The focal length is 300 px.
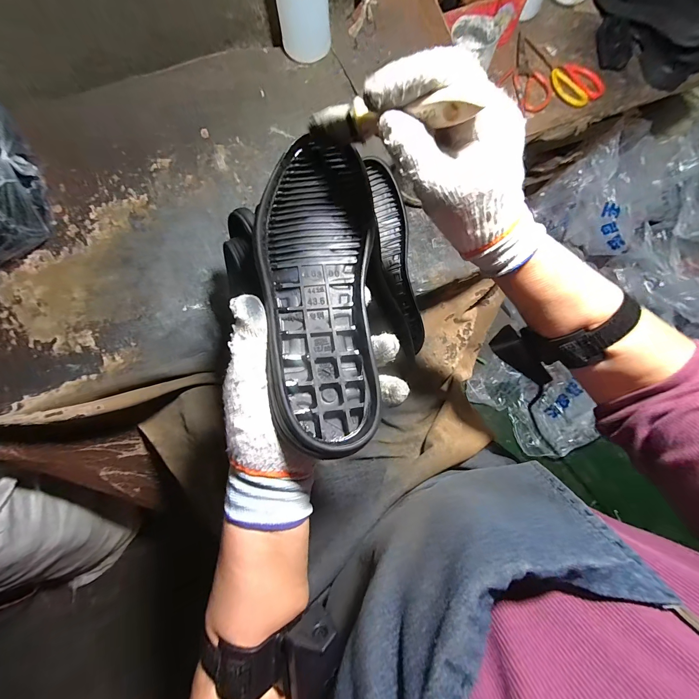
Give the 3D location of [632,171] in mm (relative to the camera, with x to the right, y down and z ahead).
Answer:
(792, -498, 851)

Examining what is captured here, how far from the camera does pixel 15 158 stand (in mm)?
483

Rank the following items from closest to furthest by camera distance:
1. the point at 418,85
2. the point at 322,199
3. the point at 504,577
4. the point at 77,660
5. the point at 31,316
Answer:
the point at 504,577
the point at 418,85
the point at 322,199
the point at 31,316
the point at 77,660

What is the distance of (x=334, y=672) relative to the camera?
8.33 inches

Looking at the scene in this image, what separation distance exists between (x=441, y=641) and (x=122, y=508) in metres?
0.969

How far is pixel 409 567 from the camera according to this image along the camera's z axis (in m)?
0.227

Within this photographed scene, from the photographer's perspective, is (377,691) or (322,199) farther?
(322,199)

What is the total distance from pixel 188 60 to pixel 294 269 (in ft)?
2.077

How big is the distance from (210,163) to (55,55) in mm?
307

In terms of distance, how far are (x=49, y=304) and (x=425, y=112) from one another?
56.7 centimetres

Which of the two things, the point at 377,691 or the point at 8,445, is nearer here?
the point at 377,691

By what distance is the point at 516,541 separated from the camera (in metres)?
0.189

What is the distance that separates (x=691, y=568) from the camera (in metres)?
0.178

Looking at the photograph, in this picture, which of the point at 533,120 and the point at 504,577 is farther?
the point at 533,120

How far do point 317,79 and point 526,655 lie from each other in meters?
0.812

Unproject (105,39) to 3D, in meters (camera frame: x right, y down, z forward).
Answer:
(-0.418, -0.531, 0.522)

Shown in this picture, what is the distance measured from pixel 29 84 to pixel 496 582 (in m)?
0.914

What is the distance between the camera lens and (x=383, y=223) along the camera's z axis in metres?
0.462

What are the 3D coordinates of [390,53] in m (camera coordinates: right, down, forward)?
(0.079, -0.573, 0.589)

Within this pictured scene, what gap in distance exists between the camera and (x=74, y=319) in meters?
0.451

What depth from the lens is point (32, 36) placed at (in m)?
0.483

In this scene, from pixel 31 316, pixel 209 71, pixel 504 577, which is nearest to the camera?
pixel 504 577

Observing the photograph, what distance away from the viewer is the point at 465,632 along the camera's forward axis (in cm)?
16.1
